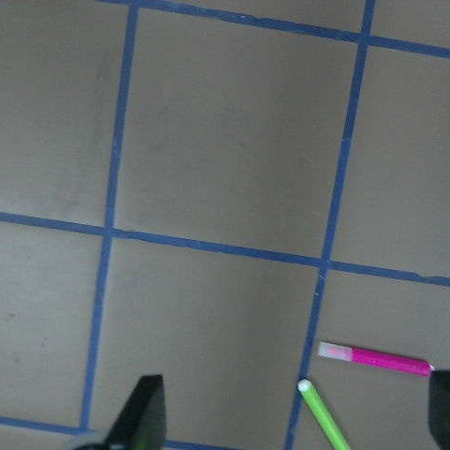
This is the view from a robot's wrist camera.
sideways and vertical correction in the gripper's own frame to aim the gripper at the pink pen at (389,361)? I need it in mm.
right: 131 mm, then down: 131 mm
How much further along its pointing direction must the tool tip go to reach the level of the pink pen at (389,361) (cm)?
31.8 cm
